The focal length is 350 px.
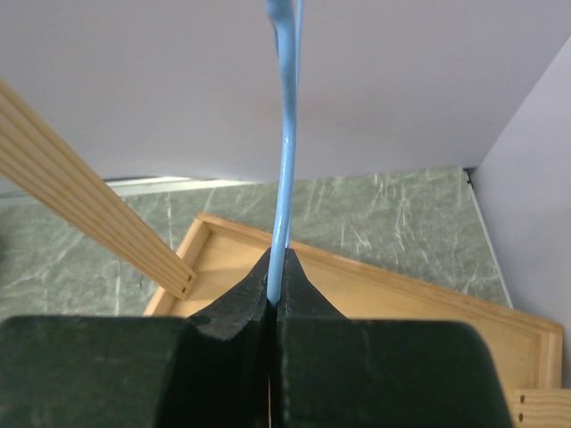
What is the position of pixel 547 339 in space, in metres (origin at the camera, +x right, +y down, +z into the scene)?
(0.350, 0.174, 0.475)

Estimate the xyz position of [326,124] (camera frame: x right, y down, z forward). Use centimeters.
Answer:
(5.6, -14.2, 56.6)

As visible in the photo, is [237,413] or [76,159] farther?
[76,159]

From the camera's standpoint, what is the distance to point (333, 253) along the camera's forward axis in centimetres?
55.0

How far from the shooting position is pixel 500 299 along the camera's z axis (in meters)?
0.547

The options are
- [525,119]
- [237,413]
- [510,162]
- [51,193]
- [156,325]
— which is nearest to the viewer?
[156,325]

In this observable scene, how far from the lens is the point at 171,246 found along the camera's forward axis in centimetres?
63.0

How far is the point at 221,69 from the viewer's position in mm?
474

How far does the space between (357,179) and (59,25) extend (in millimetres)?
503

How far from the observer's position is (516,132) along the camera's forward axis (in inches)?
21.50

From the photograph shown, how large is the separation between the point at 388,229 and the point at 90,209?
18.22 inches

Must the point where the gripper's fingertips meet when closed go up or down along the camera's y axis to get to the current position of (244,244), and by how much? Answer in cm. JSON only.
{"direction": "down", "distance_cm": 3.8}

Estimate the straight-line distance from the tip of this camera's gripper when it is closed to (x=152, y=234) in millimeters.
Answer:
326

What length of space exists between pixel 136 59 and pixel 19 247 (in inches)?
17.75

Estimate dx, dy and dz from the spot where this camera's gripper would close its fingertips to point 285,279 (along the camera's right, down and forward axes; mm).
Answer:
(3, 2, -44)

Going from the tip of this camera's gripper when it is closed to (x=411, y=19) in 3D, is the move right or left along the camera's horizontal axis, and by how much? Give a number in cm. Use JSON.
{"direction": "right", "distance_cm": 14.7}

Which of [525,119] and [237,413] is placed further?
[525,119]

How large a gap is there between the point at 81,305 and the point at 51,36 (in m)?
0.414

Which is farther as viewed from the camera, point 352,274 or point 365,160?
point 365,160

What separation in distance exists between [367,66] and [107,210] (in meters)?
0.367

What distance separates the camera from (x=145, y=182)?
70.4 centimetres

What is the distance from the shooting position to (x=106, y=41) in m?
0.438

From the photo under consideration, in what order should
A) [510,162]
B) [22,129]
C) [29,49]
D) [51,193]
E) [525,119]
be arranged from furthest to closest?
[510,162] > [525,119] > [29,49] > [51,193] > [22,129]

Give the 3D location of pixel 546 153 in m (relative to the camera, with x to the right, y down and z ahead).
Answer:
(0.353, -0.081, 0.482)

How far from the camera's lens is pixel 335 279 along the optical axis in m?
0.575

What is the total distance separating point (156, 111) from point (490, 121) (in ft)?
1.750

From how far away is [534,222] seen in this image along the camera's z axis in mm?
514
